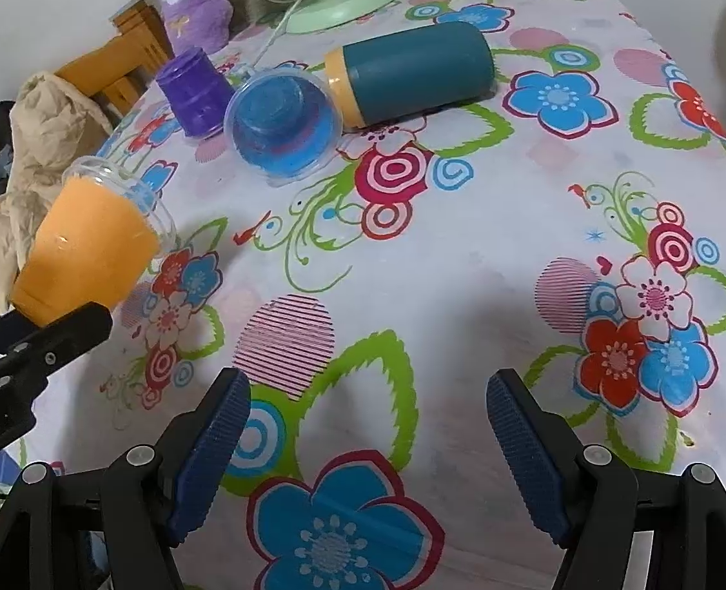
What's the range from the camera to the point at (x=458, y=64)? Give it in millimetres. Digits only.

220

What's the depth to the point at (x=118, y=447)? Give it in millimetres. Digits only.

200

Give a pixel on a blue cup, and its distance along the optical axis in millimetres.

(x=284, y=127), 281 mm

